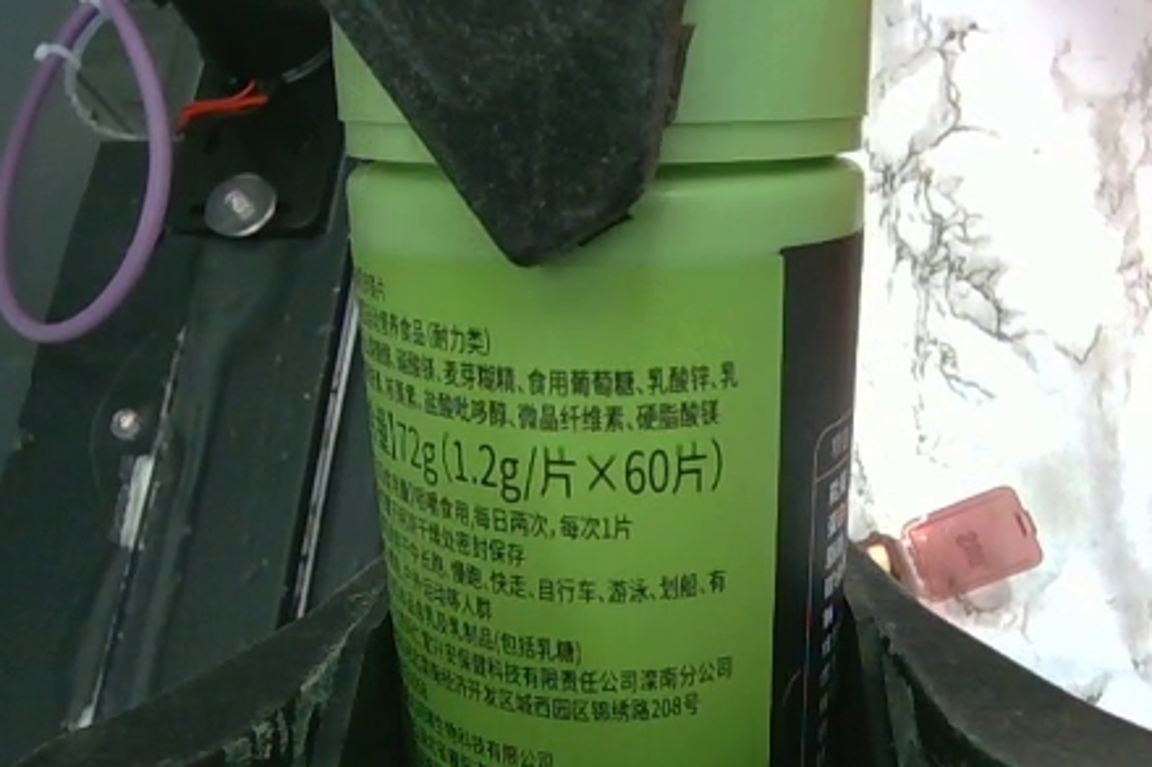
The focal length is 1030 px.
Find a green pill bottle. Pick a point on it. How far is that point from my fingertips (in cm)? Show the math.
Where the fingertips would meet: pixel (629, 555), depth: about 14.9 cm
Green pill bottle: pixel (616, 425), depth: about 8.2 cm
Ahead = object depth - fingertip depth = 8.2 - 14.9 = -6.7 cm
Right of the fingertips: about 0.2 cm
Down from the fingertips: about -1.9 cm
Distance = sqrt(ahead^2 + right^2 + down^2) = sqrt((-6.7)^2 + 0.2^2 + (-1.9)^2) = 7.0 cm
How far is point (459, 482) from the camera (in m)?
0.087
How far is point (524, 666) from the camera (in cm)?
9.1
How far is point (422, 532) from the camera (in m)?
0.092
